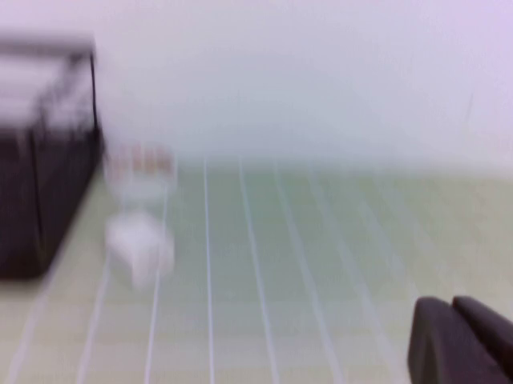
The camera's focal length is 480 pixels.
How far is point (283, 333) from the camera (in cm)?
40.3
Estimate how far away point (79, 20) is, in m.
0.588
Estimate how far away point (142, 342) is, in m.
0.383
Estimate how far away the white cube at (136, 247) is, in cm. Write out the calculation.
Physical size ≈ 5.2 cm
Endpoints: (117, 261), (163, 229)
Apparent size = sqrt((163 - 117)^2 + (261 - 229)^2) = 56 px
Distance from the camera = focal length * physical size / apparent size = 480 * 5.2 / 56 = 44.6 cm
